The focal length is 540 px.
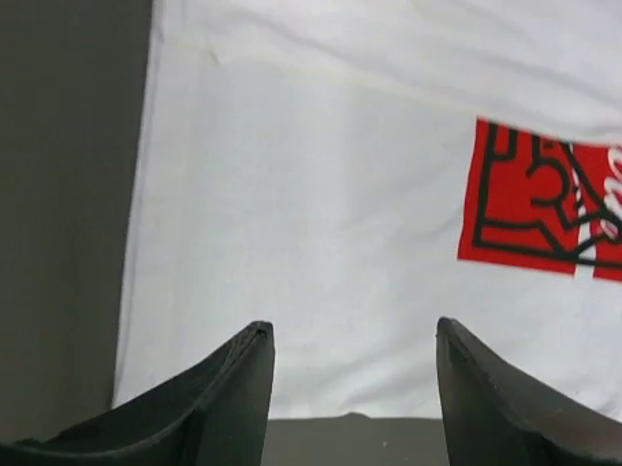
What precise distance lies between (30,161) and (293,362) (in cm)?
20.1

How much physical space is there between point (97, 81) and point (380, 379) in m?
0.264

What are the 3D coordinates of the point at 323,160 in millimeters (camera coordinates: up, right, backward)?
(48, 9, -359)

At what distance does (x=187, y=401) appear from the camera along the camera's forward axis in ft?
0.289

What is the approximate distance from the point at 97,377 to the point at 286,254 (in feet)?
0.457

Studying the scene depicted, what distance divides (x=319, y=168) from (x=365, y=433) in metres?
0.189

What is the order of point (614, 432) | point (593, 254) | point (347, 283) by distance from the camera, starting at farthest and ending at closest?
point (593, 254) > point (347, 283) > point (614, 432)

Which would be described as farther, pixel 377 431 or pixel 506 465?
pixel 377 431

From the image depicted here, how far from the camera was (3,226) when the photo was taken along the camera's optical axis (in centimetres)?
32.1

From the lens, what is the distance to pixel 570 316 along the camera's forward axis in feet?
1.322

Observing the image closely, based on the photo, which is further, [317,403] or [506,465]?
[317,403]

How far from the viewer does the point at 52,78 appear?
1.068 feet

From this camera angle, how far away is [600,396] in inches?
16.15

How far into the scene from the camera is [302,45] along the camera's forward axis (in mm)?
353

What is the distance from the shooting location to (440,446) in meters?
0.384

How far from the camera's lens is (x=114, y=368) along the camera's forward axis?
33.5 centimetres

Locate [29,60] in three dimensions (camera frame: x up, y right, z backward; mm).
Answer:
(99, -162, -323)

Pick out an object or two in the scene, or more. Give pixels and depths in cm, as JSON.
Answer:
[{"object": "shirt", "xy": [317, 207], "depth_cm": 35.9}]
